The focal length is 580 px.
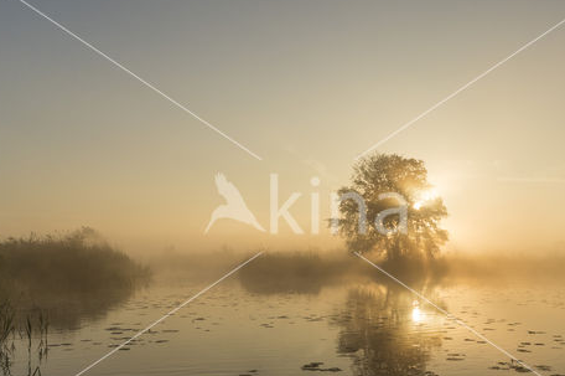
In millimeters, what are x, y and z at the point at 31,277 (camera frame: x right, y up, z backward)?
(-18794, -6730, -44206)

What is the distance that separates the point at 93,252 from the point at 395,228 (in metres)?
35.9

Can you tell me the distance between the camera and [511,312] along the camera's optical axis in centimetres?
2979

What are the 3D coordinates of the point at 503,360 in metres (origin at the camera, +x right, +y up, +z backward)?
(6.70, -5.23, -17.14)

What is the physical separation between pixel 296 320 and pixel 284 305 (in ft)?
23.0

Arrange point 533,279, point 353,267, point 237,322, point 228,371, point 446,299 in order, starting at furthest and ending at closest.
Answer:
point 353,267 → point 533,279 → point 446,299 → point 237,322 → point 228,371

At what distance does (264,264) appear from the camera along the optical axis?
67.9 meters

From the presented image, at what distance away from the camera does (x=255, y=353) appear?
1907cm

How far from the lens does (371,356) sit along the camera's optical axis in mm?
18138

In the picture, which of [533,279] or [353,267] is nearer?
[533,279]

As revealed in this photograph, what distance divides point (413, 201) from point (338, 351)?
53.0 m

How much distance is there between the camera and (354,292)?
44619 mm

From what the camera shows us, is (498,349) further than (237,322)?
No

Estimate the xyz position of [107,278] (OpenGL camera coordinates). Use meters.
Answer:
(-14.39, -7.48, -48.18)

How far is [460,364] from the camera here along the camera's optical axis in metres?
16.8

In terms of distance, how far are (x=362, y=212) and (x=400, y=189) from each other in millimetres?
5509

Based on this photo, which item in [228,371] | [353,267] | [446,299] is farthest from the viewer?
[353,267]

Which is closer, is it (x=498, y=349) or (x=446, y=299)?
(x=498, y=349)

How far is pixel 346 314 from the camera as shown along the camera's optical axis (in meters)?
29.6

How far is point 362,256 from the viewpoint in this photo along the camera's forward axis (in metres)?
74.1

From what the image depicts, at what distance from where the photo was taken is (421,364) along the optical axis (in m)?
16.9

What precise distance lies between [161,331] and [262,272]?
4264 centimetres

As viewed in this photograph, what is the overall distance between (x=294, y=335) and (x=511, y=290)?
2718 centimetres
